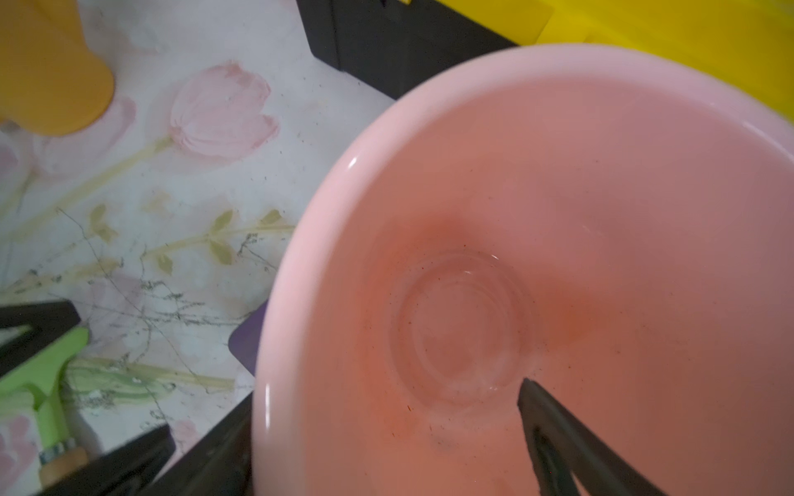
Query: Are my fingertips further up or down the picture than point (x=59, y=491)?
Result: Up
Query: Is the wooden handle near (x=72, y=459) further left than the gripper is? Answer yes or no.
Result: Yes
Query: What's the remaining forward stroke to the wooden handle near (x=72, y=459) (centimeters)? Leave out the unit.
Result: 5.3
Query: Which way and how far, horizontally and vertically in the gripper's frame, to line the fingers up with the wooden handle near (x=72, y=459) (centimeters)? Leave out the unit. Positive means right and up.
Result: (-23.9, -13.9)
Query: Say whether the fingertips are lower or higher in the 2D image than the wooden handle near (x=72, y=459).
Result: Higher
